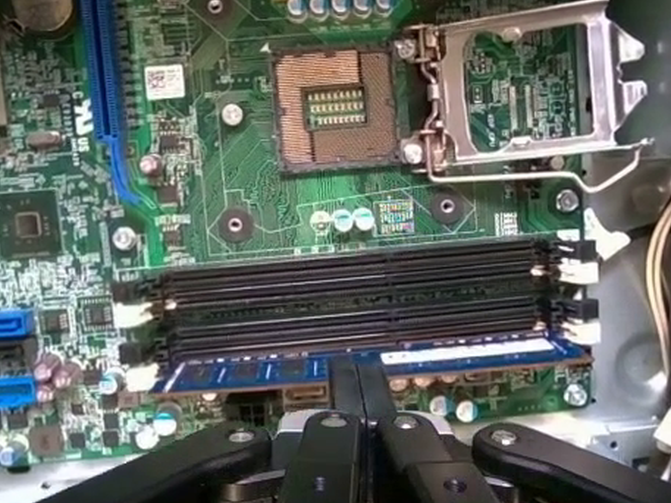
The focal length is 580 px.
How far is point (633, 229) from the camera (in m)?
0.210
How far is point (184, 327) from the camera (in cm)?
19.9
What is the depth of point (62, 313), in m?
0.202
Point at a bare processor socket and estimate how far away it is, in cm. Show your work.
Position in the image: (336, 107)
Edge pixels: (331, 50), (339, 167)
Apparent size = √((339 - 331)² + (167 - 50)²) = 117 px
Physical size ≈ 4.0 cm
Depth = focal length · physical size / apparent size = 580 · 4.0 / 117 = 19.8 cm
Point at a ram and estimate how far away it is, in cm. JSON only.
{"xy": [303, 368], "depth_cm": 18.8}
